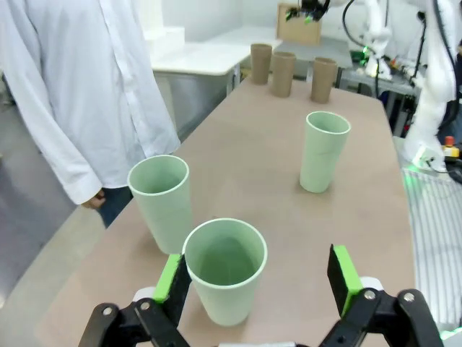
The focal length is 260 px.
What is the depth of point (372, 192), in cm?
55.2
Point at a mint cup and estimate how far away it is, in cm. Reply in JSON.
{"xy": [159, 178], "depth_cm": 39.9}
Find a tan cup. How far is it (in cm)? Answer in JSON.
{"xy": [283, 61], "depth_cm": 83.8}
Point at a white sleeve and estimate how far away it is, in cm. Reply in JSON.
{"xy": [77, 177], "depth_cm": 61.0}
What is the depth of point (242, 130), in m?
0.754
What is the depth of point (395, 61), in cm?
214.8
